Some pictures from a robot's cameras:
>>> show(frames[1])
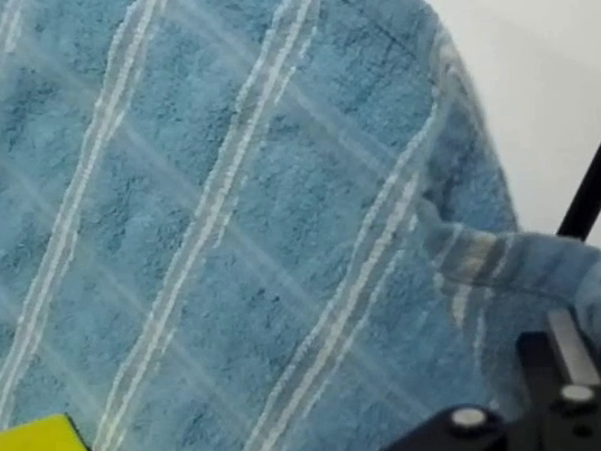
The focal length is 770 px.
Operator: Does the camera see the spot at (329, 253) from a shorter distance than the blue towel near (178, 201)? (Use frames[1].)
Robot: yep
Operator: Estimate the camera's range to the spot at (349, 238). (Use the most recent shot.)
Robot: 217 millimeters
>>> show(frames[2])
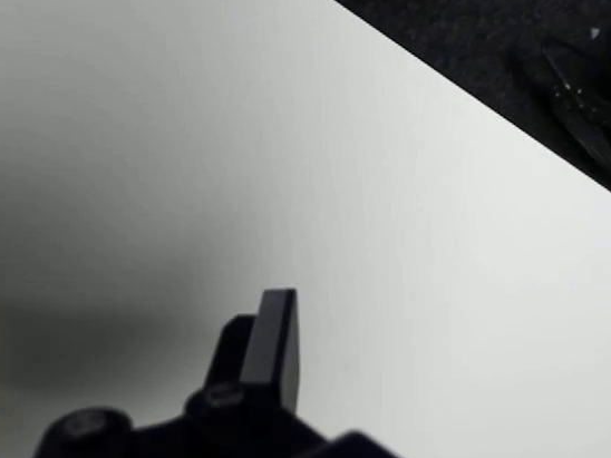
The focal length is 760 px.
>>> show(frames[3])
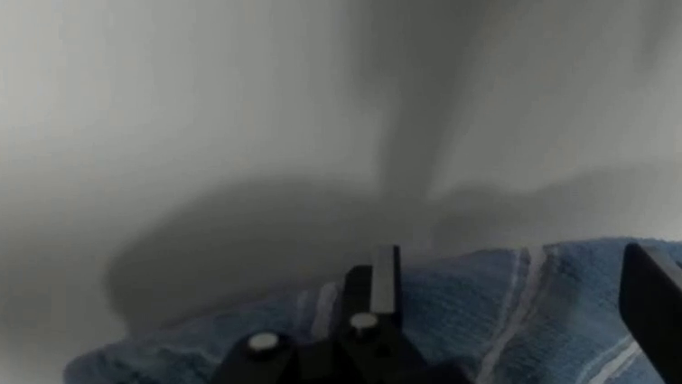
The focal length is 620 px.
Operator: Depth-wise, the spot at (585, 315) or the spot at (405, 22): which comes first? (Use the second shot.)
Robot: the spot at (585, 315)
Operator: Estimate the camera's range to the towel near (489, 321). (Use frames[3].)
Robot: 177 millimeters
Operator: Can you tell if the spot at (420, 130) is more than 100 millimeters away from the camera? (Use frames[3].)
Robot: yep
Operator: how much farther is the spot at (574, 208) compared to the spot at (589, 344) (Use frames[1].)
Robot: 28 millimeters
